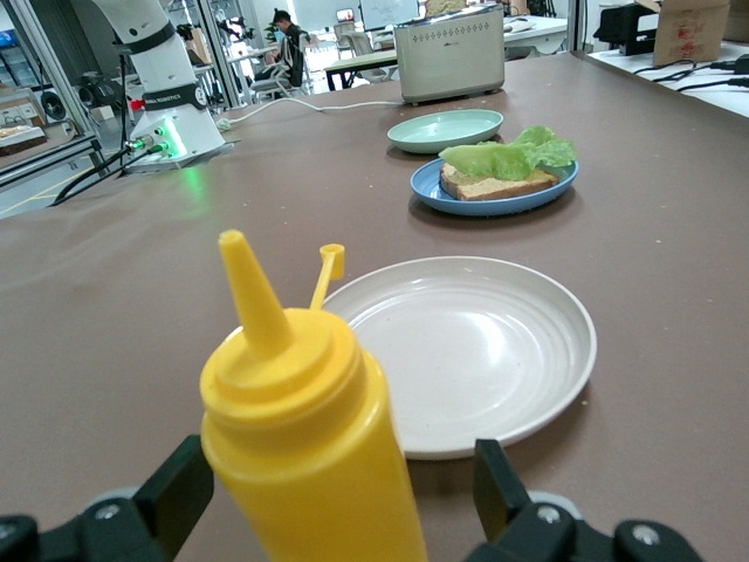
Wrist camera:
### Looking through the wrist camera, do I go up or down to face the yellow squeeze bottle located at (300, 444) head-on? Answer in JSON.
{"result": "up"}

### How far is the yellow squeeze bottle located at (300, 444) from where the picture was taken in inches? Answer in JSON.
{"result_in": 3.7}

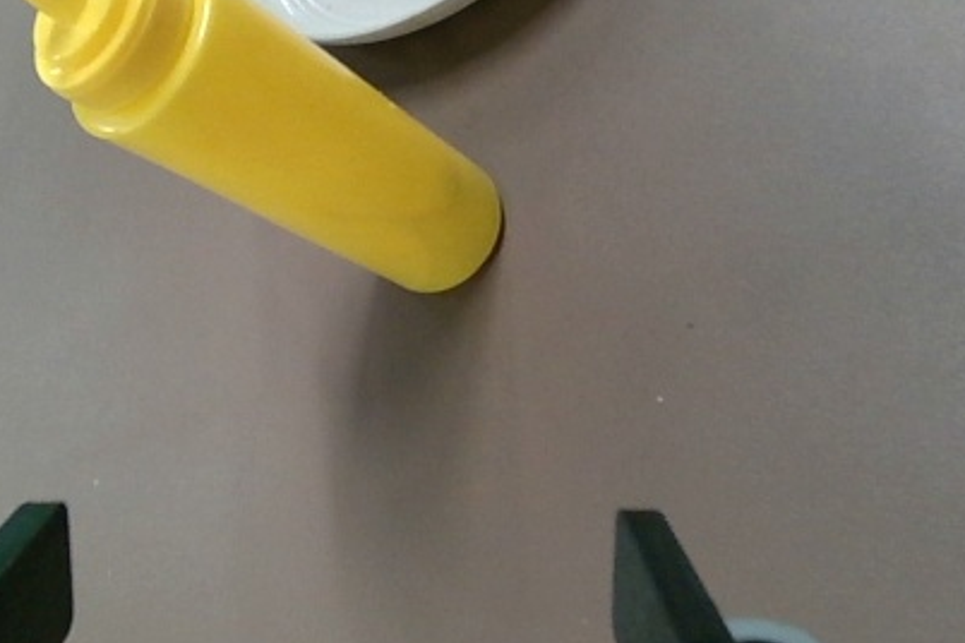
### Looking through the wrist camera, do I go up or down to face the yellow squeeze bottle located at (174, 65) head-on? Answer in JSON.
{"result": "up"}

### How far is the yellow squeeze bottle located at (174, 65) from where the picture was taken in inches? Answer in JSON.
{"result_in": 8.1}

